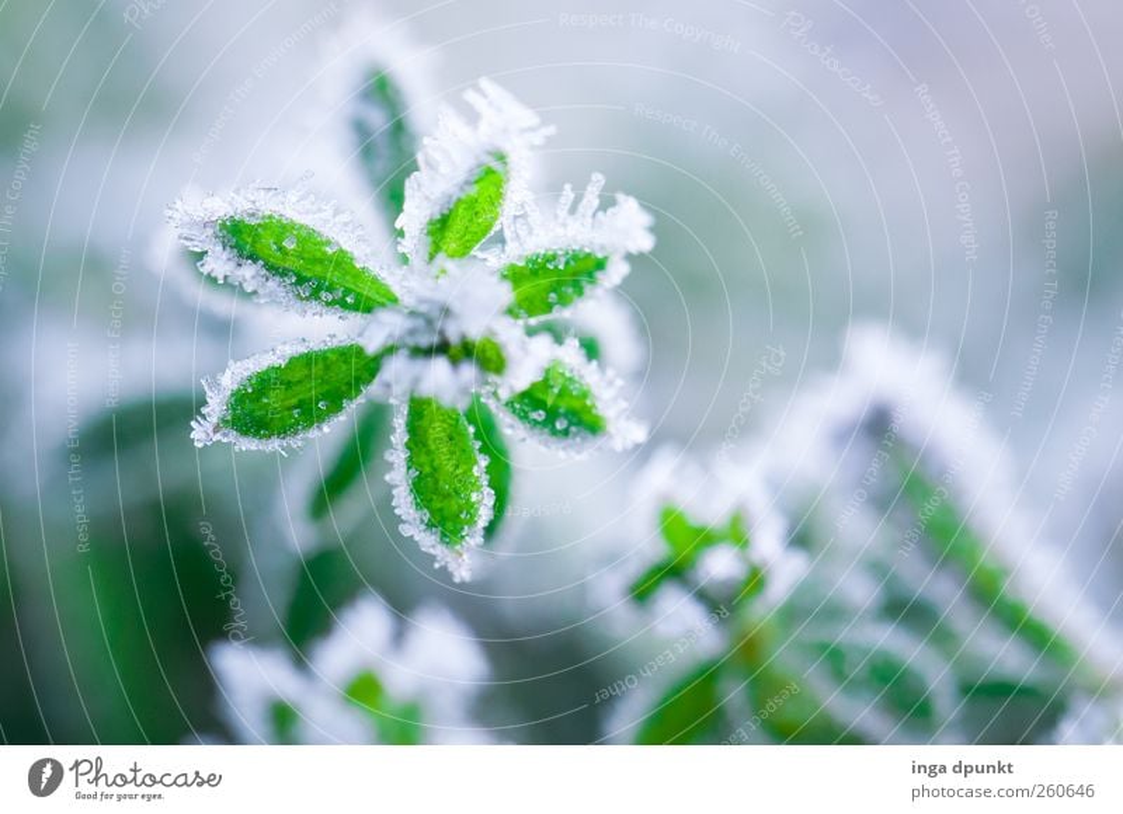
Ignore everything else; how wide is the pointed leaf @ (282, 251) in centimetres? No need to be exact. 1 cm
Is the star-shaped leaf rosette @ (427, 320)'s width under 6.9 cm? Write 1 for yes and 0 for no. 1
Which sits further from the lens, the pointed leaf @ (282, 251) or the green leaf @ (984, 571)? The green leaf
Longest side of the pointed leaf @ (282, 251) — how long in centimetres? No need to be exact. 2 cm
